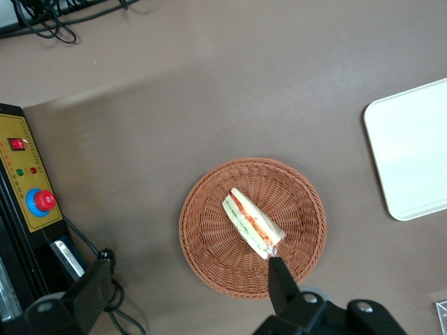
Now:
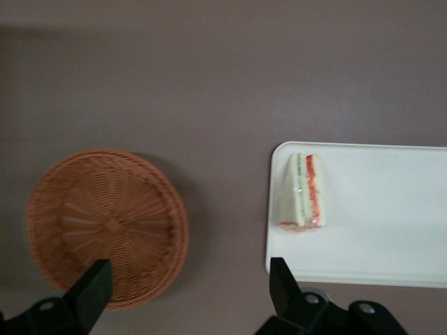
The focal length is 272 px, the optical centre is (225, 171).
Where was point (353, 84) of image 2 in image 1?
[412, 34]
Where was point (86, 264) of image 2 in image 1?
[235, 267]
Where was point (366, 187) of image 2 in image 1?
out of view
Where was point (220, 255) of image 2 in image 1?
[346, 219]
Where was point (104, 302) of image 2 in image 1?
on the gripper
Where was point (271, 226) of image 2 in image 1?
[381, 178]
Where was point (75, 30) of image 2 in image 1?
[164, 75]
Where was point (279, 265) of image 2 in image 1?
on the gripper
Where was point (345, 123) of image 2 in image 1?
[416, 69]
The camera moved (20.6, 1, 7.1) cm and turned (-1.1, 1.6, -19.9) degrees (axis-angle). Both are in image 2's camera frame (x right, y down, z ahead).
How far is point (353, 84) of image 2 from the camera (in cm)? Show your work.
Same point in image 1: (412, 34)
Lens distortion: small
With the camera's turn undone = (412, 34) rotated by (1.1, -1.6, 19.9) degrees = (438, 100)
Parallax in x = 438 - 353 = 85 px
Pixels from centre = 438 - 225 = 213 px
Depth = (focal length × move right - pixels from centre × move ahead) / parallax = (272 × 20.6 - 213 × 7.1) / 85 = (5603.2 - 1512.3) / 85 = 4090.9 / 85 = 48.1 cm
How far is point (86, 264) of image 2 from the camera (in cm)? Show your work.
Same point in image 1: (235, 267)
Lens distortion: small
With the camera's turn undone = (235, 267) rotated by (1.1, -1.6, 19.9) degrees = (195, 258)
Parallax in x = 195 - 86 = 109 px
Pixels from centre = 195 - 225 = -30 px
Depth = (focal length × move right - pixels from centre × move ahead) / parallax = (272 × 20.6 - (-30) × 7.1) / 109 = (5603.2 - (-213)) / 109 = 5816.2 / 109 = 53.4 cm
